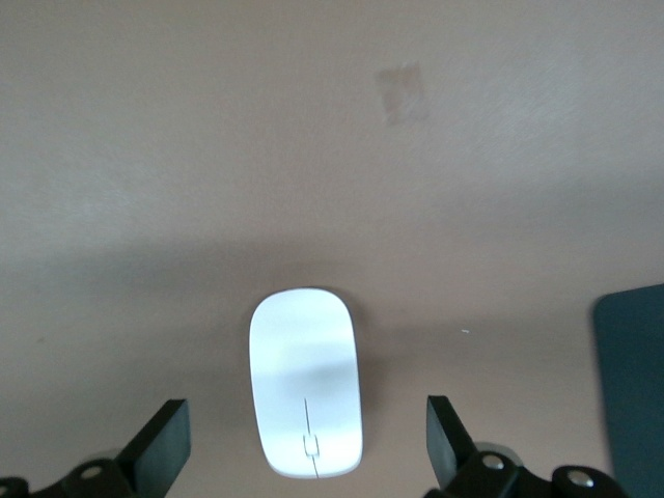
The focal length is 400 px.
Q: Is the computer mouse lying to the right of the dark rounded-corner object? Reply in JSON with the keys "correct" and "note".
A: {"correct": false, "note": "The mouse is to the left of the dark rounded-corner object, which is at the right edge of the photo."}
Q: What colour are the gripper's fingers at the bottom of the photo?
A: The gripper's fingers are black.
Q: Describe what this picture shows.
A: A computer mouse lies on a plain beige-grey surface between two gripper fingers, with part of a dark flat object at the right edge and a faint square mark on the surface near the top.
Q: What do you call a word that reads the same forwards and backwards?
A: A palindrome
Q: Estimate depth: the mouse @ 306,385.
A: 231 mm
